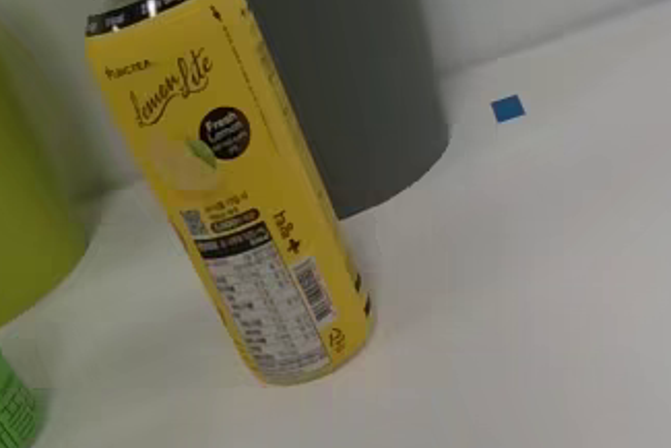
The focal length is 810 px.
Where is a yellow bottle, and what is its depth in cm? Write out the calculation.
Position in the image: (186, 71)
Edges: (137, 158), (285, 95)
Size in pixels = √((285 - 137)² + (158 - 95)²) = 161 px
True size ≈ 6.0 cm
Depth = focal length × true size / size in pixels = 810 × 6.0 / 161 = 30.2 cm
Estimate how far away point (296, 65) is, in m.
0.421
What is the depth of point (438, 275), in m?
0.392
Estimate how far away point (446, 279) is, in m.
0.385
